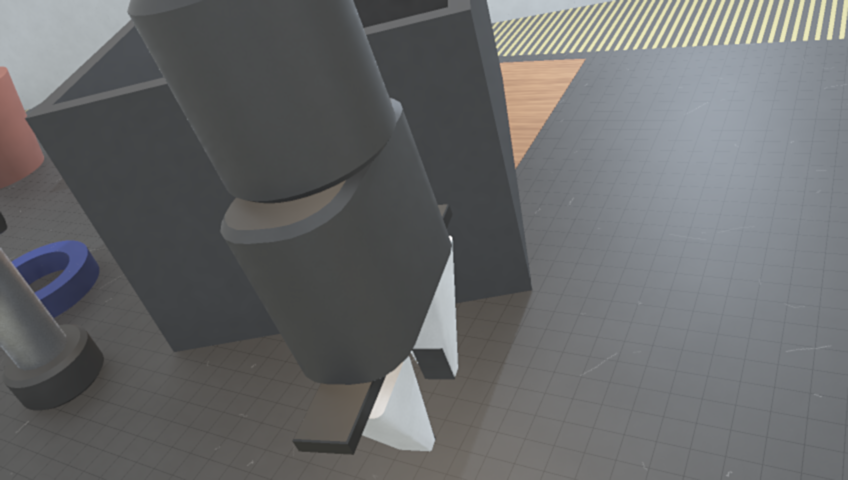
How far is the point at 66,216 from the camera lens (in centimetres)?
86.7

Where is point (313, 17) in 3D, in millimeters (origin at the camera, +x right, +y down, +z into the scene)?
(-27, -54, 173)

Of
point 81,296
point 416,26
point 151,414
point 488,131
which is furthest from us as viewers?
point 81,296

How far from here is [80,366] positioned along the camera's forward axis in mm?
575

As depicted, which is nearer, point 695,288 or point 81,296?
point 695,288

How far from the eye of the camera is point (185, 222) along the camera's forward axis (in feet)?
1.695

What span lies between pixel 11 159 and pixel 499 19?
2.521m

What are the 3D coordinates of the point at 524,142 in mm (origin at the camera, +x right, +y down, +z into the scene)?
(102, -99, 726)

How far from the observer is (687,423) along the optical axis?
0.417 metres

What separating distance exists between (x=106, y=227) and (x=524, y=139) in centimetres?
40.5

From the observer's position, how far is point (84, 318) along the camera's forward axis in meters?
0.673

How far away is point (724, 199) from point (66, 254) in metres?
0.634

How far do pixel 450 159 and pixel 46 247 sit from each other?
50.7 cm

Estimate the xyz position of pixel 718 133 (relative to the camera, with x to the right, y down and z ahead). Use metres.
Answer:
(0.268, -0.097, 0.651)

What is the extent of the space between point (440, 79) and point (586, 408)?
22.3 cm

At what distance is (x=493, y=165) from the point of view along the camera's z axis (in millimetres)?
481

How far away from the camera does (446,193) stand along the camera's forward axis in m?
0.495

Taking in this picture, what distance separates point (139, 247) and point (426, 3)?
440mm

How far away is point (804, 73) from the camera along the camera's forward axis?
0.697 m

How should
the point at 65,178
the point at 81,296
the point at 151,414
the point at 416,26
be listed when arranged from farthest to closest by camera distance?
the point at 81,296 > the point at 151,414 > the point at 65,178 > the point at 416,26

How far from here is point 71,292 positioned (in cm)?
69.4

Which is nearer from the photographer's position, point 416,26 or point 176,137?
point 416,26
